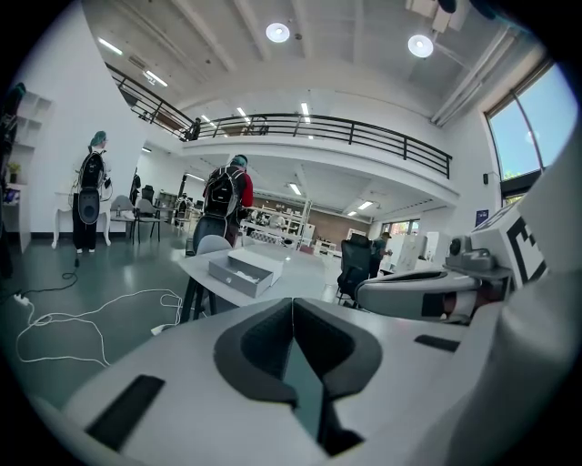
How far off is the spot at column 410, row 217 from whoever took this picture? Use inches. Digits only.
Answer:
143.8
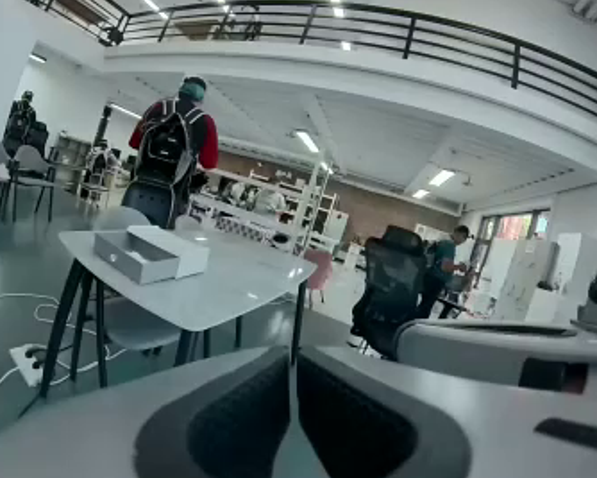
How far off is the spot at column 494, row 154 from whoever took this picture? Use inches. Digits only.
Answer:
126.7
